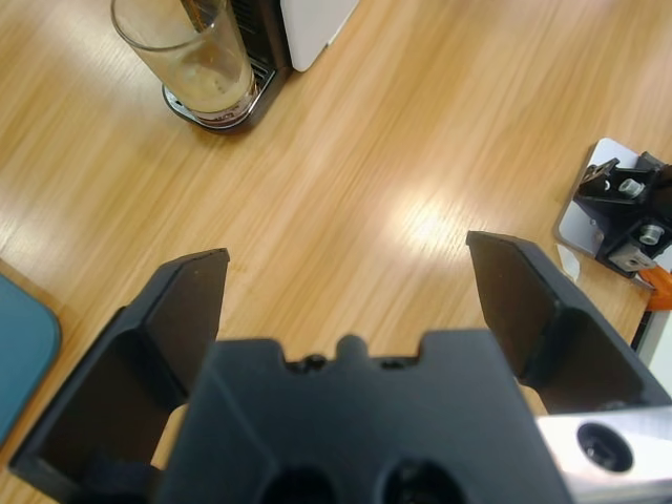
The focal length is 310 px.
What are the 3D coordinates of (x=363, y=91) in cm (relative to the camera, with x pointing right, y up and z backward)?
(2.0, 17.2, -29.7)

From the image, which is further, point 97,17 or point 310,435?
point 97,17

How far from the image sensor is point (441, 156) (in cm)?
29.2

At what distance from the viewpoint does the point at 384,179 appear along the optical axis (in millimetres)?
289

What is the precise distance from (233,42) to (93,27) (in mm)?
214

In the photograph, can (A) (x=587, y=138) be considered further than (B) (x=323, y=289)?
Yes

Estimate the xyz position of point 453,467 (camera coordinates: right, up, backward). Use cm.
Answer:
(1.4, -2.5, -4.0)

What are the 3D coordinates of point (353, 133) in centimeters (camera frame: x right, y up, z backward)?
(1.0, 13.0, -29.3)

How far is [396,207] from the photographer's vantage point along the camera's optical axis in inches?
11.26

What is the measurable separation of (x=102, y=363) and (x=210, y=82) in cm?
21.7

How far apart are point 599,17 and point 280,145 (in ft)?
1.193

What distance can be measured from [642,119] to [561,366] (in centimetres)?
37.6

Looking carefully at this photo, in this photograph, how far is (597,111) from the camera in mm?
302

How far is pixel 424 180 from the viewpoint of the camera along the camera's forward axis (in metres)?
0.290

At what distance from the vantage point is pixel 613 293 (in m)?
0.280

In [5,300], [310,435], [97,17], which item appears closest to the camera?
[310,435]

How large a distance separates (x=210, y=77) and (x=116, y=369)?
214 millimetres

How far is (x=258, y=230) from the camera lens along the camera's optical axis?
0.919ft

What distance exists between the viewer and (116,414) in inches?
2.67

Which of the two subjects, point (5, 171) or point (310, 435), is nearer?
point (310, 435)

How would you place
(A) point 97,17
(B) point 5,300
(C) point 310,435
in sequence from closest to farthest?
(C) point 310,435 < (B) point 5,300 < (A) point 97,17

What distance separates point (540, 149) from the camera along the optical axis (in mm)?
296

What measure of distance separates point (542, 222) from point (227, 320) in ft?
0.981
